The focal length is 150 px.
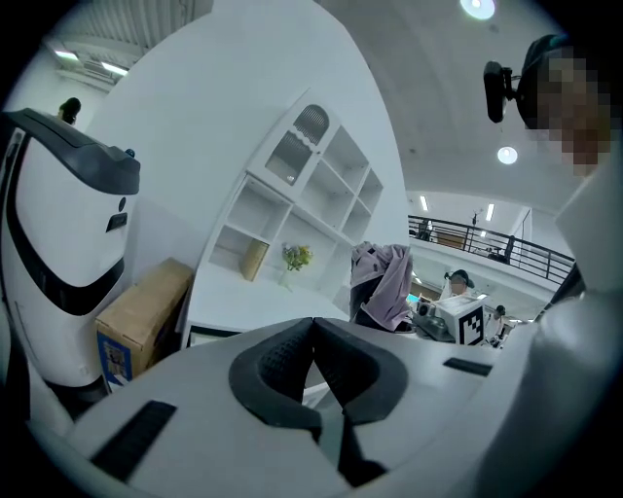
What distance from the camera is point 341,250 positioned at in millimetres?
1386

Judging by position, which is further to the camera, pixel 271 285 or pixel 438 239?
pixel 438 239

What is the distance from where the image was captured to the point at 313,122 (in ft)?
2.387

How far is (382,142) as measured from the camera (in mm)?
1477

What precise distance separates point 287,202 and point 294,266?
46.6 centimetres

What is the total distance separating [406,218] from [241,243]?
101.65 inches

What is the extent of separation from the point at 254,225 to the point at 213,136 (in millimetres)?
628

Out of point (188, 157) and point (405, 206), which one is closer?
point (188, 157)

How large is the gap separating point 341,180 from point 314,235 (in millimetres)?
510

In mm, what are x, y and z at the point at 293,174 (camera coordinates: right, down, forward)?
(-104, -406, 759)

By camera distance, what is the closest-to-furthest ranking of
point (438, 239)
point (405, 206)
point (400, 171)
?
1. point (400, 171)
2. point (405, 206)
3. point (438, 239)

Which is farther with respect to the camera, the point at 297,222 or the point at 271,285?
the point at 297,222

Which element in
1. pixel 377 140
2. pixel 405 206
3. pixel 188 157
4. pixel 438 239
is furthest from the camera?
pixel 438 239

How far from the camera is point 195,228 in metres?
0.743

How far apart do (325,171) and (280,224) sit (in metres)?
0.503

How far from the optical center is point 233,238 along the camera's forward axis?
0.888 m

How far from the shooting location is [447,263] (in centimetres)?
354.6

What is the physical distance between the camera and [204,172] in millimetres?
700

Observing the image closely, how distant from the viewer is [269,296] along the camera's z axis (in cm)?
76.7

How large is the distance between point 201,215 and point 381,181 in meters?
1.456

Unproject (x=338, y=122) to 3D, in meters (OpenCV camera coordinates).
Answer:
(0.174, -0.850, 0.805)

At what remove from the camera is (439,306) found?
0.617 ft

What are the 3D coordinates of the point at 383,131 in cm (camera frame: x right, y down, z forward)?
(88.1, -145.3, 144.9)
